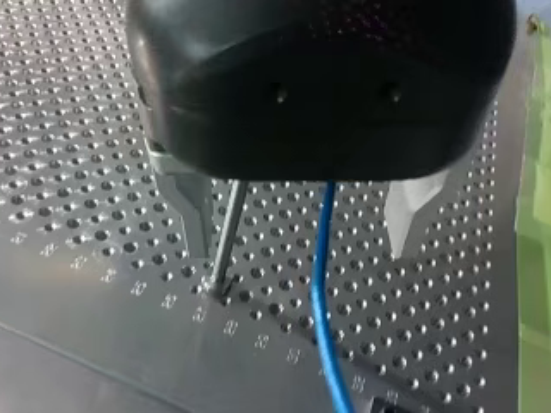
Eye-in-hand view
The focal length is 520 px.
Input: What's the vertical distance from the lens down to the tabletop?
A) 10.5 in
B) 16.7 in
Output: A)
